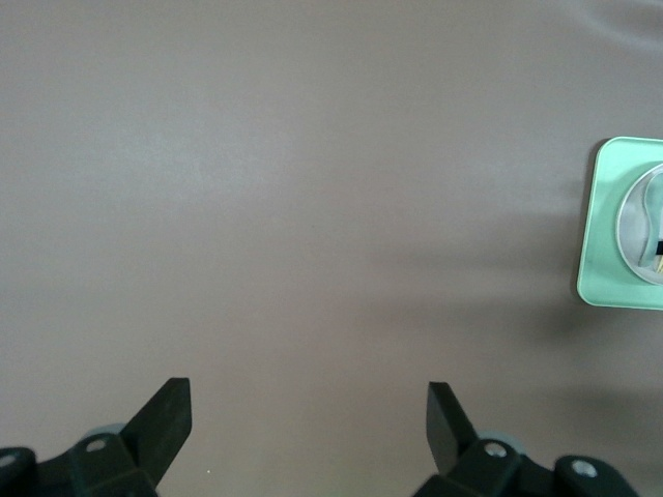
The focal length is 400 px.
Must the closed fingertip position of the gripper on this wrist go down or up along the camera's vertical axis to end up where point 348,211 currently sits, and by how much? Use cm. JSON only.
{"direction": "up", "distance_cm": 12.5}

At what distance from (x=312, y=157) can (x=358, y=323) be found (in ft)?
0.877

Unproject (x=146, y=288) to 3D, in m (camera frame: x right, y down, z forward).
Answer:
(-0.292, 0.055, 0.621)

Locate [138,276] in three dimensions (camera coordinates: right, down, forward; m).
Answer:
(-0.304, 0.037, 0.619)

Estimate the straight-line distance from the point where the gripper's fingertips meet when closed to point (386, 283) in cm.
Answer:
47.7

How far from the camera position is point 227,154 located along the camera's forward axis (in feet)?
1.973

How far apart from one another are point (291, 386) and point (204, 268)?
234mm

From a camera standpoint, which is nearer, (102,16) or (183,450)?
(102,16)

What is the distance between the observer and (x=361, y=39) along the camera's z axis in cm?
58.8

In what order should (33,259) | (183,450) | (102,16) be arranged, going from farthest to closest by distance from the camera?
(183,450) > (33,259) > (102,16)

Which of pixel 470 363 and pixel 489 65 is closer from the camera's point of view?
pixel 489 65

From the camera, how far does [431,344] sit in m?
0.646

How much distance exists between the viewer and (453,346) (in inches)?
25.50

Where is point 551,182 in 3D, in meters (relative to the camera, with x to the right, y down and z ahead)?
(0.339, -0.110, 0.623)

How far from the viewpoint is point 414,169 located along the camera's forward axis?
613mm

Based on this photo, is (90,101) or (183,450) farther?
(183,450)

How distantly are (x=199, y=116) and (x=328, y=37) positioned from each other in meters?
0.223

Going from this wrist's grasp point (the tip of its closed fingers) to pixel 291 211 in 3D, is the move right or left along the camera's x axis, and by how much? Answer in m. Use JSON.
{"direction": "left", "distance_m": 0.056}

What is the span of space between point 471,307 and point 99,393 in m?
0.613

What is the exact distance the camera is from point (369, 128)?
604 millimetres

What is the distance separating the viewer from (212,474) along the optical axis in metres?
0.662

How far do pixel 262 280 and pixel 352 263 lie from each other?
142 mm

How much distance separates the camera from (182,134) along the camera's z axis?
0.596 meters

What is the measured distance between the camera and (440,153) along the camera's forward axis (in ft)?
2.007

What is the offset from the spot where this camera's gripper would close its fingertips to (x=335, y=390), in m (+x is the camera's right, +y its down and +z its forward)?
(0.011, 0.161, 0.486)

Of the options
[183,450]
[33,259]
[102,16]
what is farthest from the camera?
[183,450]

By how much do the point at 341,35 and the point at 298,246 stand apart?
31.9cm
